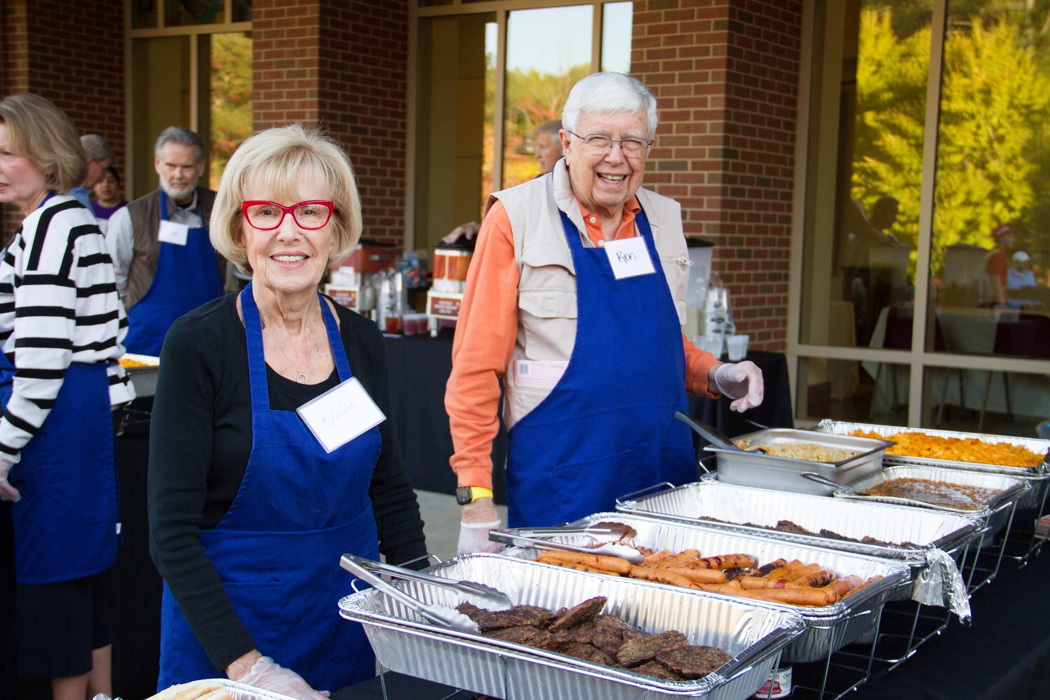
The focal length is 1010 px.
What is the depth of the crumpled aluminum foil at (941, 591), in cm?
171.2
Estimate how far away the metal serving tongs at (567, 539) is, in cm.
184.0
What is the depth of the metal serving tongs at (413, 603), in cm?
140.9
